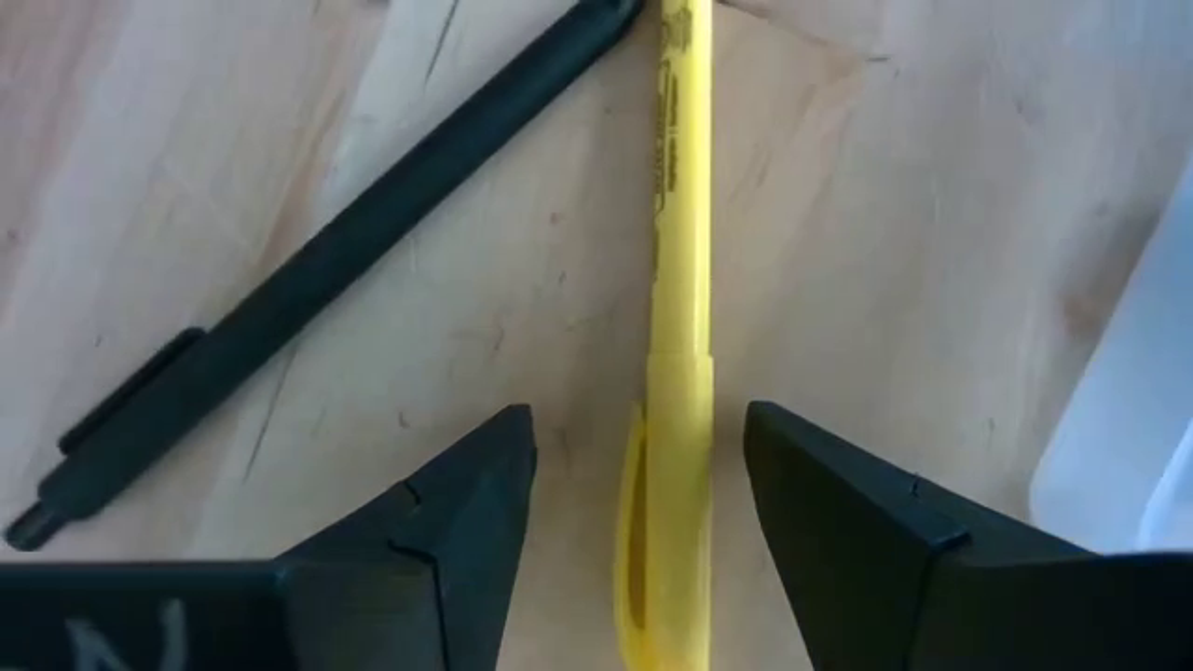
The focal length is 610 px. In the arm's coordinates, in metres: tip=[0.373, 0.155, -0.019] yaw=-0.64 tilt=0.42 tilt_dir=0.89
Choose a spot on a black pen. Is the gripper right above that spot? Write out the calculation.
Black pen: at (317, 261)
Where the gripper would land: (655, 438)
Gap right in the picture ≈ -0.054 m
Gap up in the picture ≈ 0.029 m
Picture right, in the arm's axes = (cos(yaw), sin(yaw)) = (cos(-0.64), sin(-0.64)) = (0.802, -0.597)
Picture up, in the arm's axes = (-sin(yaw), cos(yaw)) = (0.597, 0.802)
Move = gap right × picture right + gap up × picture up = -0.054 × (0.802, -0.597) + 0.029 × (0.597, 0.802) = (-0.026, 0.055) m
New position = tip + move = (0.373, 0.155) + (-0.026, 0.055) = (0.347, 0.210) m
Distance to move = √((-0.026)² + 0.055²) = 0.061 m
Lined up (within 0.02 m)? 0.061 ≥ 0.02, so no
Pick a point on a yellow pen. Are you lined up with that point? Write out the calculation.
Yellow pen: at (675, 317)
Where the gripper would land: (655, 438)
Gap right in the picture ≈ 0.001 m
Gap up in the picture ≈ 0.021 m
Picture right, in the arm's axes = (cos(yaw), sin(yaw)) = (cos(-0.64), sin(-0.64)) = (0.802, -0.597)
Picture up, in the arm's axes = (-sin(yaw), cos(yaw)) = (0.597, 0.802)
Move = gap right × picture right + gap up × picture up = 0.001 × (0.802, -0.597) + 0.021 × (0.597, 0.802) = (0.013, 0.016) m
New position = tip + move = (0.373, 0.155) + (0.013, 0.016) = (0.386, 0.171) m
Distance to move = √(0.013² + 0.016²) = 0.021 m
Lined up (within 0.02 m)? 0.021 ≥ 0.02, so no
